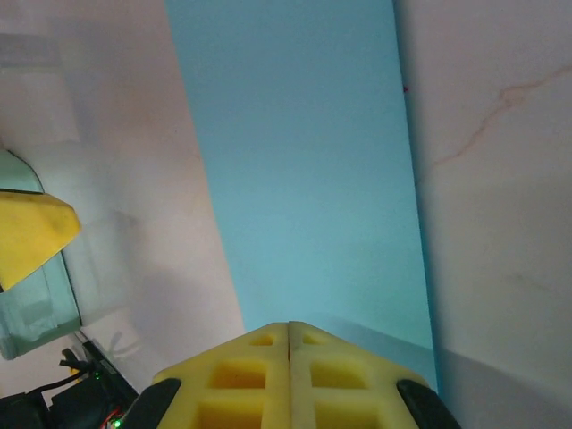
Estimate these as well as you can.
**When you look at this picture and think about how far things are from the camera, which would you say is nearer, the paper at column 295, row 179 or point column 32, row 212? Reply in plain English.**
It looks like the paper at column 295, row 179 is nearer.

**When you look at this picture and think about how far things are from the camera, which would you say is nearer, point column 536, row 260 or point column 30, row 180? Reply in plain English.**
It looks like point column 536, row 260 is nearer.

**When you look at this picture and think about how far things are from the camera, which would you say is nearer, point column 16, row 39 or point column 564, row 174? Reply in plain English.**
It looks like point column 564, row 174 is nearer.

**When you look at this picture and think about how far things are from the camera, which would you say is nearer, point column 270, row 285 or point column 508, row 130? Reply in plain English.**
It looks like point column 508, row 130 is nearer.

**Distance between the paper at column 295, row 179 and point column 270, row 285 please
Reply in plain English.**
My estimate is 51 mm.

